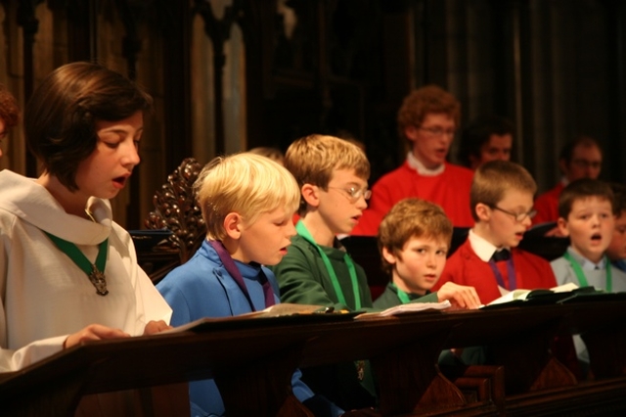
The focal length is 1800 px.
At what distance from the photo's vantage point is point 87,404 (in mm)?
4546

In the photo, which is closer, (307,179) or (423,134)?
(307,179)

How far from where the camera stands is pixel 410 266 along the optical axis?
7258 millimetres

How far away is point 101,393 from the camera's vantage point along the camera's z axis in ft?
15.1

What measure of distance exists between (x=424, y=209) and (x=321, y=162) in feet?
1.77

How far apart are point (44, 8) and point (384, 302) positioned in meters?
3.03

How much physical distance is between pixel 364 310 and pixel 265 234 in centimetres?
41

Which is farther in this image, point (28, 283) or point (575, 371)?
point (575, 371)

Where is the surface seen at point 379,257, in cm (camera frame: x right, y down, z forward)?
(32, 24, 881)

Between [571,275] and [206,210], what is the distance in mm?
3447

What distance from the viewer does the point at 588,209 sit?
8.90 m

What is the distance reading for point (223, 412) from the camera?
5.51 meters

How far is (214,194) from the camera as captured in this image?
5810 millimetres

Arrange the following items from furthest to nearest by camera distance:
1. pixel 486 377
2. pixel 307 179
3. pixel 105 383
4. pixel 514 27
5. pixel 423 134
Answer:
pixel 514 27 > pixel 423 134 > pixel 307 179 > pixel 486 377 > pixel 105 383

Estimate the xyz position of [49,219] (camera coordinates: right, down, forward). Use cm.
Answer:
(-66, 3, 450)

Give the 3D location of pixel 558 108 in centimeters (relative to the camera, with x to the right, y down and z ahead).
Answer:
(208, -85, 1530)

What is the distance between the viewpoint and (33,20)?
8.79m

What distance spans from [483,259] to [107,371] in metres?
4.22

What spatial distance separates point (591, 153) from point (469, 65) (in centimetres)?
220

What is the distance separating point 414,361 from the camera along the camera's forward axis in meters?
5.71

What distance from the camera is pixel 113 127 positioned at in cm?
460

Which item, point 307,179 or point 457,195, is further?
point 457,195

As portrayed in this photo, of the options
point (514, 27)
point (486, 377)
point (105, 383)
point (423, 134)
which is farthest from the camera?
point (514, 27)
